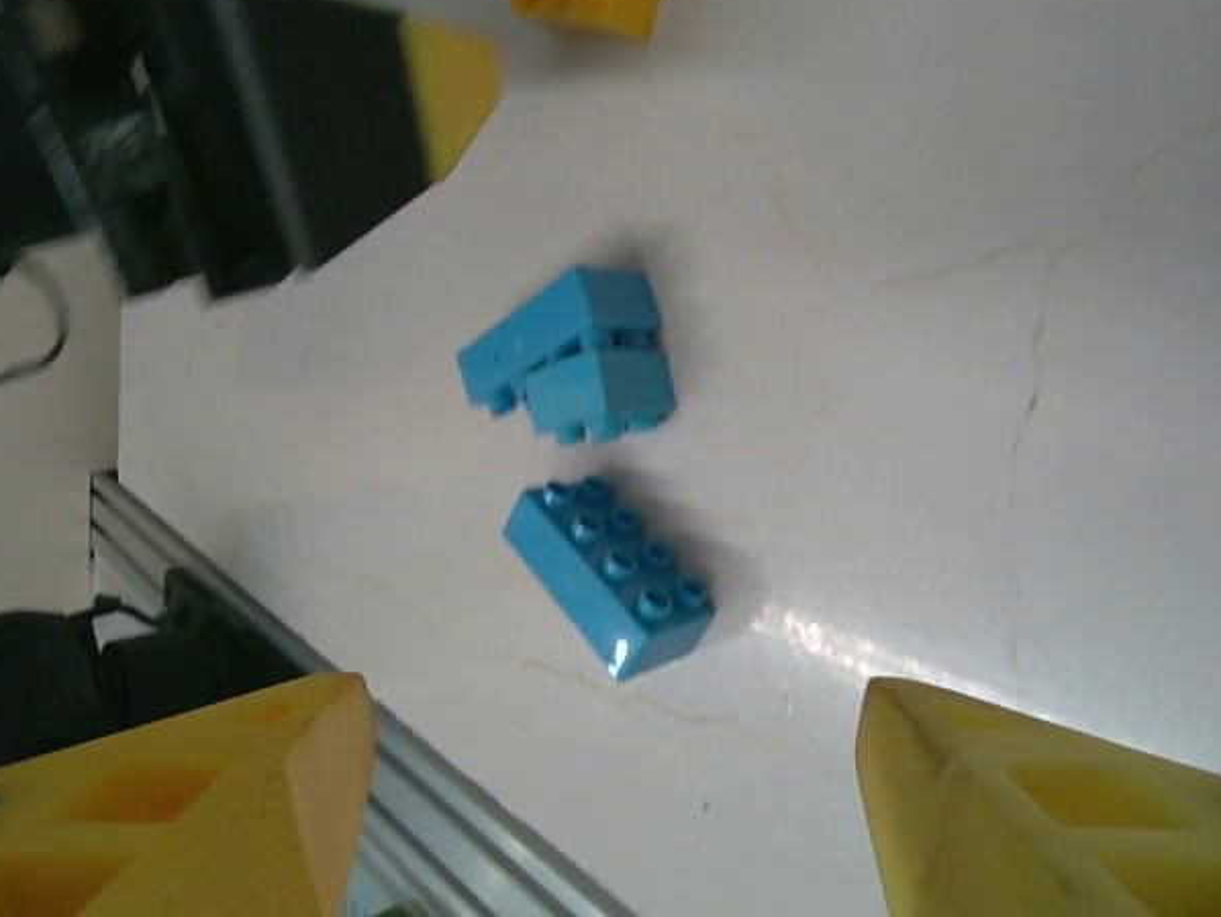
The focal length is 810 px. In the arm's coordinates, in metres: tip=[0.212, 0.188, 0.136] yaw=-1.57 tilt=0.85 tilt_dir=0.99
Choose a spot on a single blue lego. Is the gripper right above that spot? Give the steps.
Single blue lego: at (609, 576)
Where the gripper would land: (986, 558)
Offset right in the image ≈ -0.094 m
Offset up in the image ≈ -0.015 m
Image right, in the arm's axes = (cos(yaw), sin(yaw)) = (cos(-1.57), sin(-1.57)) = (0.001, -1.000)
Image up, in the arm's axes = (-sin(yaw), cos(yaw)) = (1.000, 0.001)
Move = offset right · image right + offset up · image up = -0.094 · (0.001, -1.000) + (-0.015) · (1.000, 0.001) = (-0.015, 0.094) m
Target = tip + move = (0.212, 0.188) + (-0.015, 0.094) = (0.197, 0.282) m
Distance to move = √((-0.015)² + 0.094²) = 0.095 m
Lined up (within 0.02 m)? 0.095 ≥ 0.02, so no
